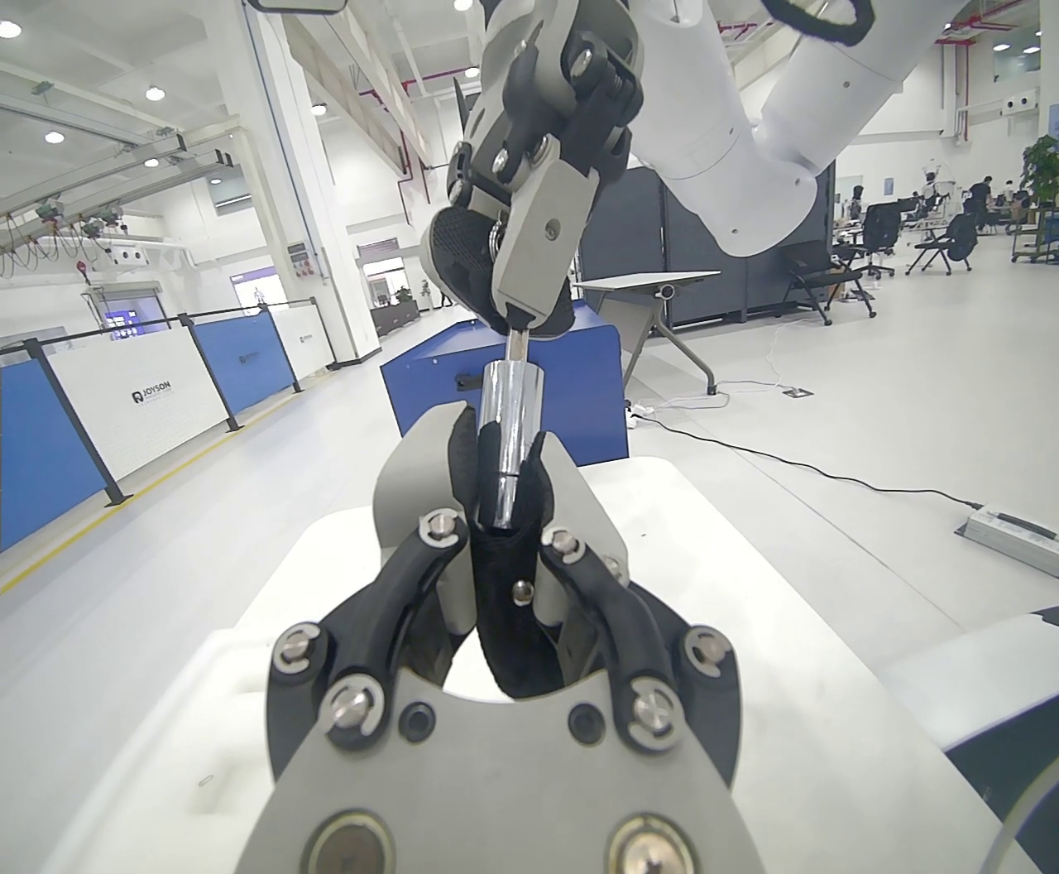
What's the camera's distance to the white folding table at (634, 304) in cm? ~246.0 cm
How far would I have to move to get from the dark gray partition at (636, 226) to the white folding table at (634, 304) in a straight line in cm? ~215.4 cm
